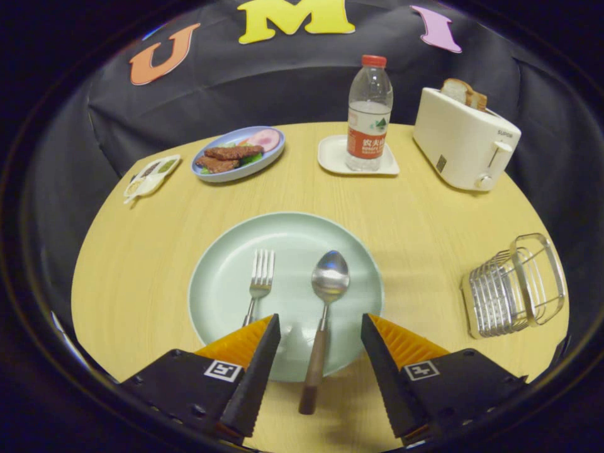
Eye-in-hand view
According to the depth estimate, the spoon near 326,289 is 19.7 cm from the camera.
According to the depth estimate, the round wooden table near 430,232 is 24.0 cm from the camera.
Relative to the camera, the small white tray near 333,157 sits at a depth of 36.5 cm.
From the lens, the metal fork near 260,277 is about 22.1 cm away.
